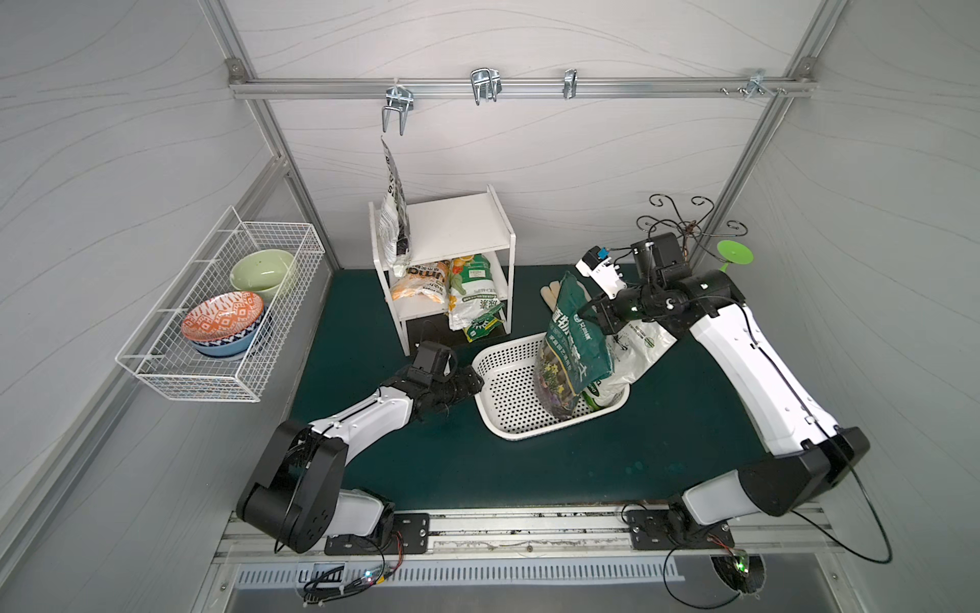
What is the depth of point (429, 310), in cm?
90.2
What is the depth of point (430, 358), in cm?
70.6
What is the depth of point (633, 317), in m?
0.63
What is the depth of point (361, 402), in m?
0.57
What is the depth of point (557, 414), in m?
0.85
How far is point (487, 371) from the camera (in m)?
0.97
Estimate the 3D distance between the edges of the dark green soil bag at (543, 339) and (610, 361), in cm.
18.8
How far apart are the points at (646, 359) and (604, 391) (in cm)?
13.1
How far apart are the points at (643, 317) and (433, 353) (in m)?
0.38
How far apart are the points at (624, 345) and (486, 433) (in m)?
0.36
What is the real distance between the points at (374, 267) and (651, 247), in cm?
51.3
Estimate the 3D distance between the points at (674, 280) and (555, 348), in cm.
32.0
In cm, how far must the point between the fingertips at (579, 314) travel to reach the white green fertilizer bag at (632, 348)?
17.5
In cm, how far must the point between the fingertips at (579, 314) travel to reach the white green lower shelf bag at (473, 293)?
27.2
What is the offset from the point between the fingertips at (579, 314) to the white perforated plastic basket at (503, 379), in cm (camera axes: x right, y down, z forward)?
-14.9, 17.7, 23.2
